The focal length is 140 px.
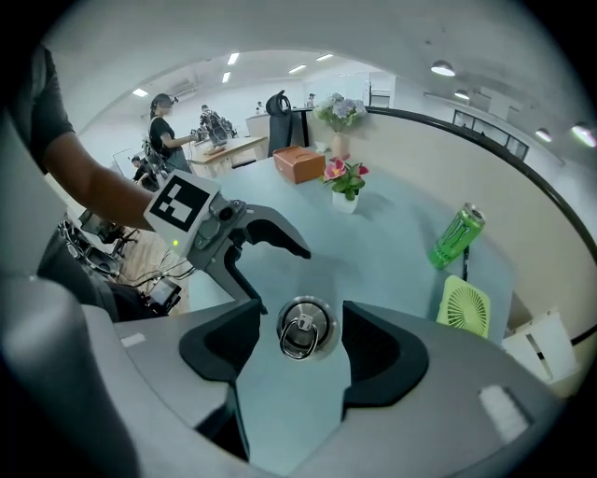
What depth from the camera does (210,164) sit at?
3.943 ft

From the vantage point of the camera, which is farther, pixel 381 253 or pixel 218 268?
pixel 381 253

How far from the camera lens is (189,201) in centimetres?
13.0

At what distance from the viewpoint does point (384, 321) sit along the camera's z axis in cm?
5.2

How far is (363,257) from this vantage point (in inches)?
12.08

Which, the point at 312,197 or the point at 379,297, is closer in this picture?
the point at 379,297

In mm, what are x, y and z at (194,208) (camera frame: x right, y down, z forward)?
(-117, -27, 132)

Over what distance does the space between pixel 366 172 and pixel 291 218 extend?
0.243 meters

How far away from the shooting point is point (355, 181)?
313mm

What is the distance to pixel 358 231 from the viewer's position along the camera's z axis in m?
0.362

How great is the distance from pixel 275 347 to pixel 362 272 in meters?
0.225

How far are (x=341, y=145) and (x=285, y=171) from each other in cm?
36.9

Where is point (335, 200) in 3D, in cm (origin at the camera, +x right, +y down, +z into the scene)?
(10.1, -9.4, 39.0)

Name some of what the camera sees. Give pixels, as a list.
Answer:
- lid (304,329)

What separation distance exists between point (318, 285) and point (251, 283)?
0.475ft

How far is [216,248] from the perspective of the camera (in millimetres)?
156

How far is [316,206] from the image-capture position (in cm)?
44.6

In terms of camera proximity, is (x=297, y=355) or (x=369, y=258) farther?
(x=369, y=258)
